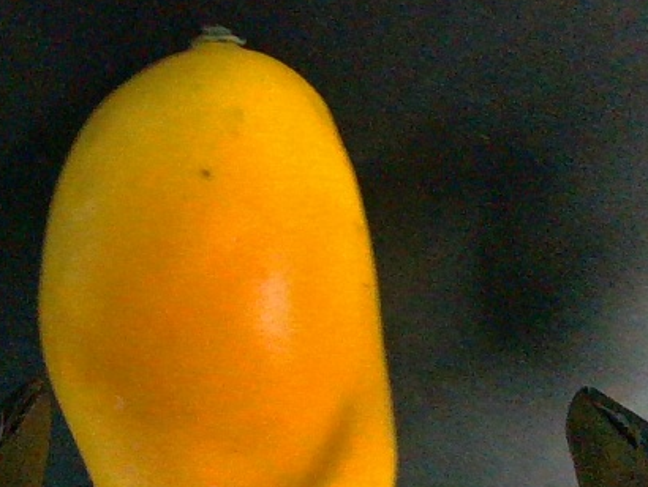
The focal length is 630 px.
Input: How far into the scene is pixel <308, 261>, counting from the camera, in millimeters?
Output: 93 millimeters
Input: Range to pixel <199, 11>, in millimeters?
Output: 131 millimeters
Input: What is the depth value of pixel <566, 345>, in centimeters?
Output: 13.0 centimeters
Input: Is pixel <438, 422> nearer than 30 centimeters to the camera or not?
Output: yes
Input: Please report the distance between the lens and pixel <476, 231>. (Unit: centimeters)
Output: 13.0 centimeters
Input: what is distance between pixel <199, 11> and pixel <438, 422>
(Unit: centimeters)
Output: 10.1 centimeters
